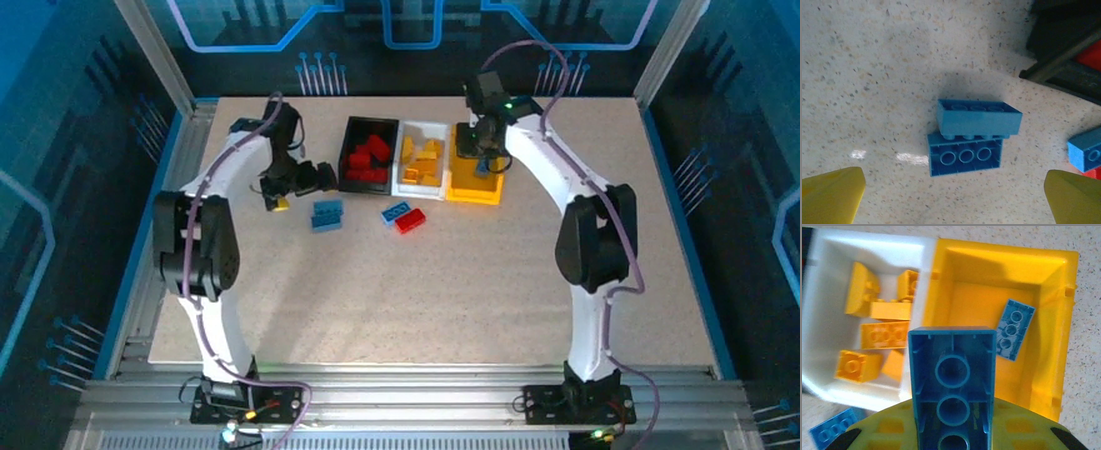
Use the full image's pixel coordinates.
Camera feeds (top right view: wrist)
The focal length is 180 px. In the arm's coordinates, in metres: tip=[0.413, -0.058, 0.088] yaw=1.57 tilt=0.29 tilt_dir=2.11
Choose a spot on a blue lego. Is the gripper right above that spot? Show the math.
Blue lego: pixel (1087, 149)
Spot straight below the gripper: (933, 123)
Gap right in the picture ≈ 0.150 m
Gap up in the picture ≈ -0.033 m
Picture right, in the arm's axes = (cos(yaw), sin(yaw)) = (cos(1.57), sin(1.57)) = (0.001, 1.000)
Picture up, in the arm's axes = (-sin(yaw), cos(yaw)) = (-1.000, 0.001)
Move = gap right * picture right + gap up * picture up = 0.150 * (0.001, 1.000) + (-0.033) * (-1.000, 0.001) = (0.033, 0.150) m
Goal = tip + move = (0.413, -0.058) + (0.033, 0.150) = (0.446, 0.092) m
Distance to move = sqrt(0.033^2 + 0.150^2) = 0.154 m
Lined up (within 0.02 m)? 0.154 >= 0.02, so no
